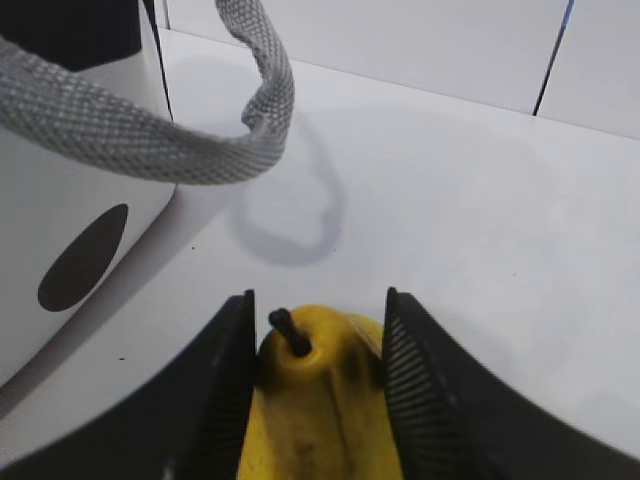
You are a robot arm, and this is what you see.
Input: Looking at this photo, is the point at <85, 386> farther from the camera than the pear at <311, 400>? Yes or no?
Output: Yes.
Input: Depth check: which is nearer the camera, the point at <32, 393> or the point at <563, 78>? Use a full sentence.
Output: Out of the point at <32, 393> and the point at <563, 78>, closest to the camera is the point at <32, 393>.
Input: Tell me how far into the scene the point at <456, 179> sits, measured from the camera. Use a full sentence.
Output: The point at <456, 179> appears at a camera distance of 33.7 cm.
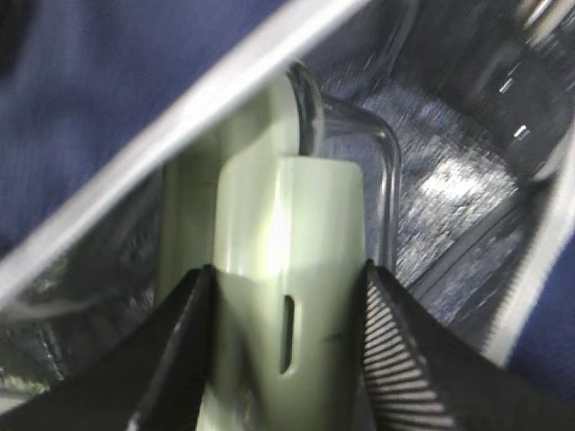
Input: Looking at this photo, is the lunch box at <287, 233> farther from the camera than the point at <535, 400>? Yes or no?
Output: Yes.
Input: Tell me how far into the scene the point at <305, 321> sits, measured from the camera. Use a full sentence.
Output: The point at <305, 321> appears at a camera distance of 9.8 cm.
